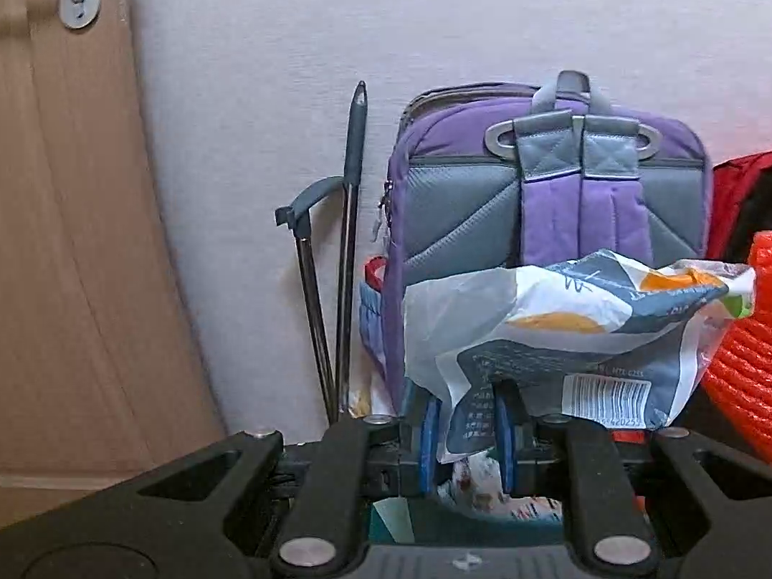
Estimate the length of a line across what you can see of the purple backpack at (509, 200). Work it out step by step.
Physical span: about 29.5 cm
Endpoints: (386, 261), (674, 119)
Apparent span = sqrt((674 - 386)^2 + (261 - 119)^2) = 321 px
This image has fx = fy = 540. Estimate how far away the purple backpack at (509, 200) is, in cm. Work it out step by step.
Distance from the camera = focal length * physical span / apparent span = 540 * 29.5 / 321 = 49.6 cm
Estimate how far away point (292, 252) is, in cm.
69.3
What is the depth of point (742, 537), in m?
0.057
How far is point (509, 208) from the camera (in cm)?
46.0
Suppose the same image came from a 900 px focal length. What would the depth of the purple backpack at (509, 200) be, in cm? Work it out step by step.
Distance from the camera = focal length * physical span / apparent span = 900 * 29.5 / 321 = 82.7 cm
